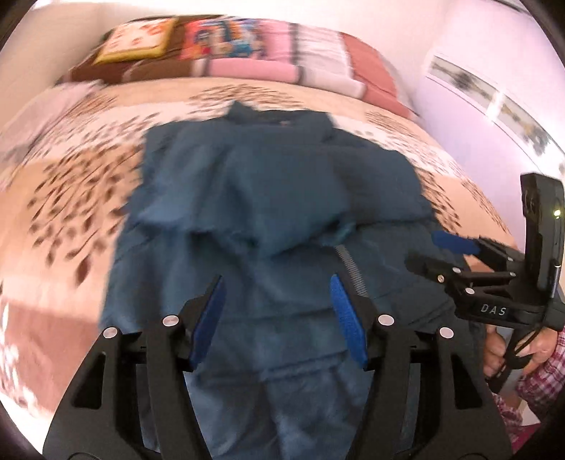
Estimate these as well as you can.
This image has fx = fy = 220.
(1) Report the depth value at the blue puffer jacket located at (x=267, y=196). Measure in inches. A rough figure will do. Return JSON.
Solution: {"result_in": 9}
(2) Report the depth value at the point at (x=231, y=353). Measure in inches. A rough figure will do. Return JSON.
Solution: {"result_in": 6}
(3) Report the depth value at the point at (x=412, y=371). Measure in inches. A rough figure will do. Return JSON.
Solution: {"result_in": 7}
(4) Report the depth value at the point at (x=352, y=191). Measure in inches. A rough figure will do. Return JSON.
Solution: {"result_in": 12}
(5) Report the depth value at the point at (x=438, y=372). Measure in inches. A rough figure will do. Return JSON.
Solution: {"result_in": 2}
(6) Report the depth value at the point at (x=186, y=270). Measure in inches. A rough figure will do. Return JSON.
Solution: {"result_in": 8}
